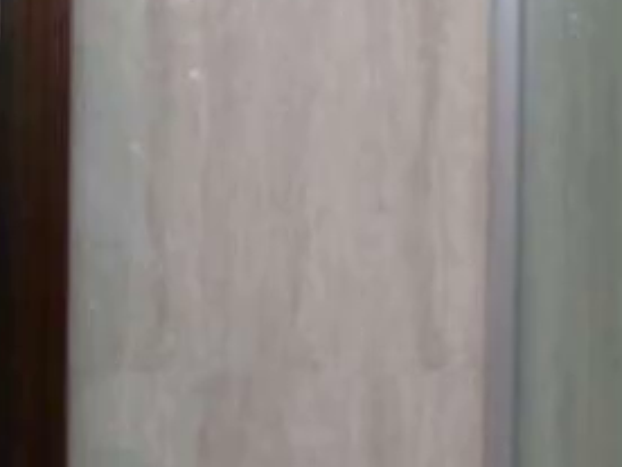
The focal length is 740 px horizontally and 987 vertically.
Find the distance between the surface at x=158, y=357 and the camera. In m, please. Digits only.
0.874
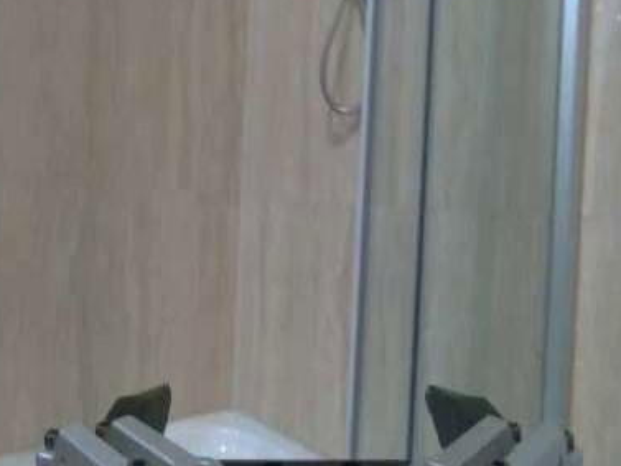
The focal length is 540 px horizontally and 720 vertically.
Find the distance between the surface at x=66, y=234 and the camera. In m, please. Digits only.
1.128
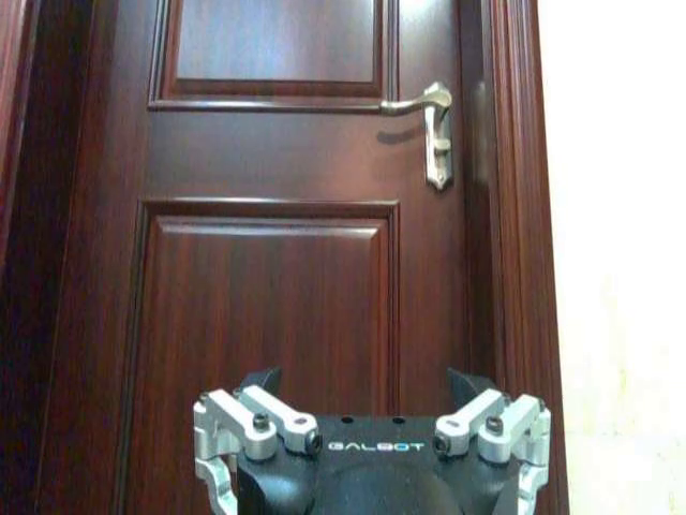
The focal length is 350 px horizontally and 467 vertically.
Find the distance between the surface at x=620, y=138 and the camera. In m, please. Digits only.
0.498
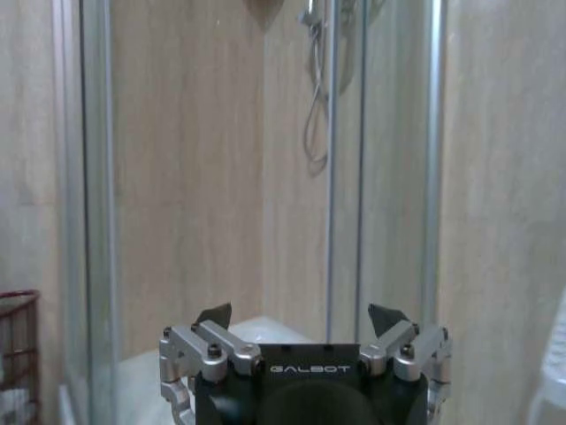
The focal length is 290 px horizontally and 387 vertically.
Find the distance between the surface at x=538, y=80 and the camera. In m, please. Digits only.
0.695
